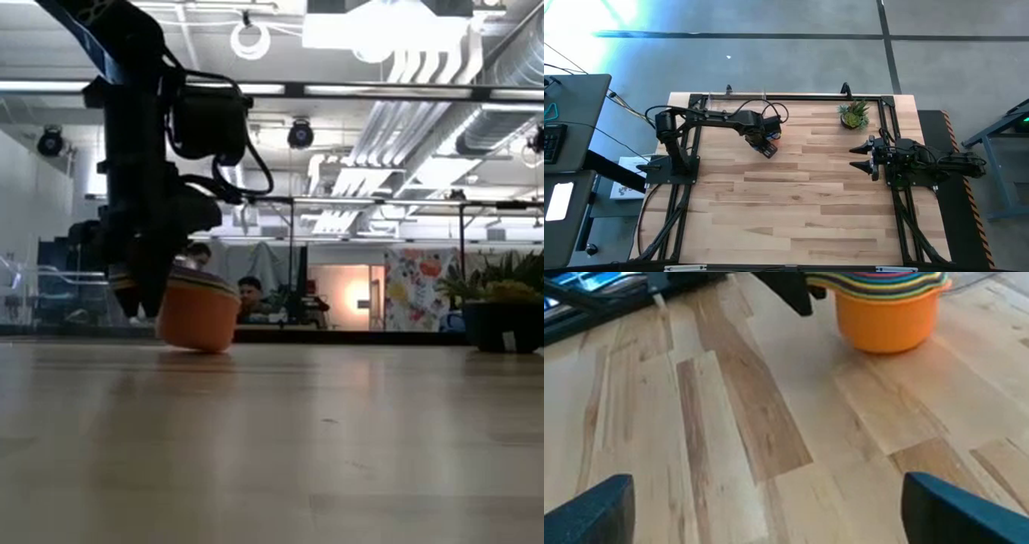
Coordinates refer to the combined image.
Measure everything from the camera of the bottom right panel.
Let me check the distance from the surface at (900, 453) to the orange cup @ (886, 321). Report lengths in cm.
11.8

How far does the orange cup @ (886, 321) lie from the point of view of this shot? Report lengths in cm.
40.9

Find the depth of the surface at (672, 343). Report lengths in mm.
591

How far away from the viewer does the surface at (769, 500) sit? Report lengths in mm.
337

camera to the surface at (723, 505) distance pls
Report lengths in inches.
13.6

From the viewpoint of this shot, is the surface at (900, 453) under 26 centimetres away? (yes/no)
No

